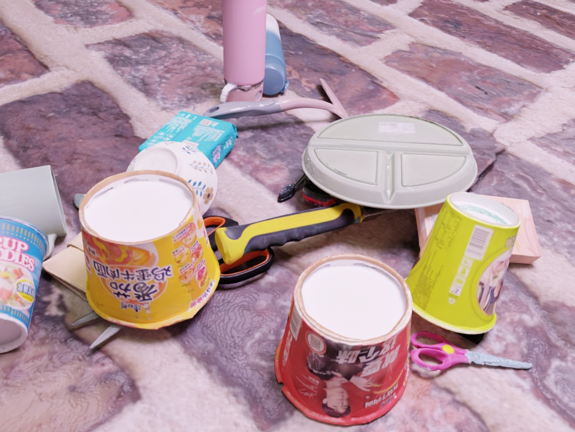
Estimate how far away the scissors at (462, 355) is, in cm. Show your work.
Opposite edges: (414, 333), (529, 368)
Real size parallel to the image plane: about 12.6 cm
Size in pixels = sqrt((529 - 414)^2 + (368 - 333)^2) = 120 px
Focal length: about 560 px
Distance = focal length * real size / size in pixels = 560 * 12.6 / 120 = 58.8 cm
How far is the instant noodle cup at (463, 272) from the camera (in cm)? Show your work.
Opposite edges: (477, 194), (443, 328)
Real size parallel to the image plane: about 14.9 cm
Size in pixels = sqrt((477 - 443)^2 + (328 - 194)^2) = 138 px
Distance = focal length * real size / size in pixels = 560 * 14.9 / 138 = 60.5 cm
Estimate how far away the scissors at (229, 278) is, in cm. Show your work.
Opposite edges: (89, 346), (271, 265)
Real size parallel to the image plane: about 22.4 cm
Size in pixels = sqrt((271 - 89)^2 + (346 - 265)^2) = 199 px
Distance = focal length * real size / size in pixels = 560 * 22.4 / 199 = 63.0 cm
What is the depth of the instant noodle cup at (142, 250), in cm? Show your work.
Opposite edges: (149, 170), (149, 329)
Real size parallel to the image plane: about 16.2 cm
Size in pixels = 329 - 170 = 159 px
Distance = focal length * real size / size in pixels = 560 * 16.2 / 159 = 57.1 cm
